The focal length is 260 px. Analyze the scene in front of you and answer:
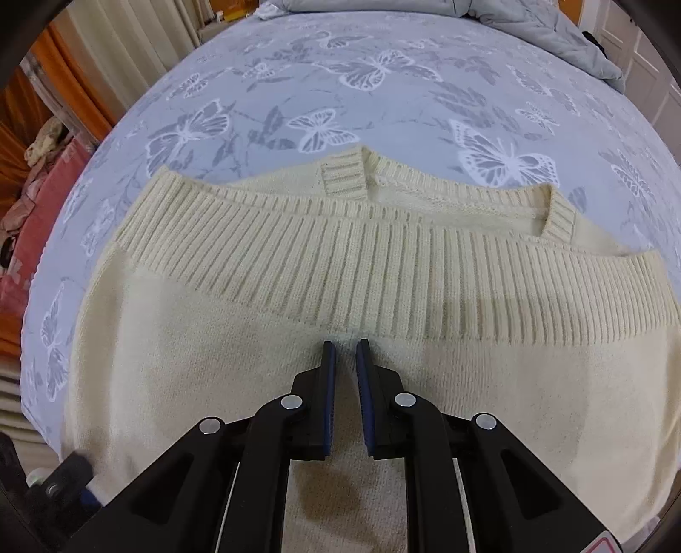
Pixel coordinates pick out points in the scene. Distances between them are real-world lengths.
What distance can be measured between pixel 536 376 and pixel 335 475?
11.1 centimetres

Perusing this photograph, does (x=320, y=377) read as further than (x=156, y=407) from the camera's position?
No

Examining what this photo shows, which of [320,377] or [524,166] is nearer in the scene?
[320,377]

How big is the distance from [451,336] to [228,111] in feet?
1.041

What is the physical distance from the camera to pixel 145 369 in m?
0.121

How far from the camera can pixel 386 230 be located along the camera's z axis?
0.469 ft

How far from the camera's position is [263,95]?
0.242 meters

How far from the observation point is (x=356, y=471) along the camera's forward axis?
0.314 ft

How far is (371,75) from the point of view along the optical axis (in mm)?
242

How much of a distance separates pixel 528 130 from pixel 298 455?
0.329 m

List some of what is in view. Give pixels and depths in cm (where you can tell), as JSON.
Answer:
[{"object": "butterfly-print bed sheet", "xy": [383, 106], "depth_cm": 21.1}, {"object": "cream knit sweater", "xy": [298, 366]}, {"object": "pink cover", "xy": [30, 221]}]

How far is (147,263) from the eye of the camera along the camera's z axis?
0.477 ft

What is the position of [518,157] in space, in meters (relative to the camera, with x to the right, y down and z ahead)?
(0.160, -0.117, 0.178)

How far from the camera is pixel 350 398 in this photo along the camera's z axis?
110mm

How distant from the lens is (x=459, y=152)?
7.14 inches

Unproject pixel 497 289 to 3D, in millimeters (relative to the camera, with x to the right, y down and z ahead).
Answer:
(83, 1, 124)

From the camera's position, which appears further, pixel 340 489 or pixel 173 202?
pixel 173 202

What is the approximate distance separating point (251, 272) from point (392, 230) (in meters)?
0.081
